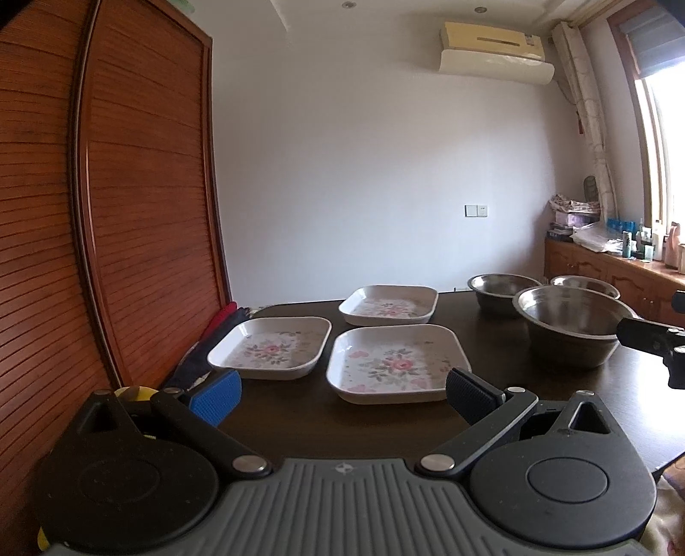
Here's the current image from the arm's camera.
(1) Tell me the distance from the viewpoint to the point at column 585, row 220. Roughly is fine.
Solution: The camera is 1.60 meters from the point at column 585, row 220.
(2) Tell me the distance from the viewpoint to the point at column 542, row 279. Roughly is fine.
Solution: The camera is 2.00 meters from the point at column 542, row 279.
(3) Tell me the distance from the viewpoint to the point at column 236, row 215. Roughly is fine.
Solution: The camera is 2.14 meters from the point at column 236, row 215.
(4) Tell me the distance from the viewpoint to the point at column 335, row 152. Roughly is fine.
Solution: The camera is 1.95 meters from the point at column 335, row 152.
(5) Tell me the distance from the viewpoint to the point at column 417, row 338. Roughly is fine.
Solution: The camera is 0.39 meters from the point at column 417, row 338.
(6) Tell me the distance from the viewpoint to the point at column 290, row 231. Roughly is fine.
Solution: The camera is 2.14 meters from the point at column 290, row 231.
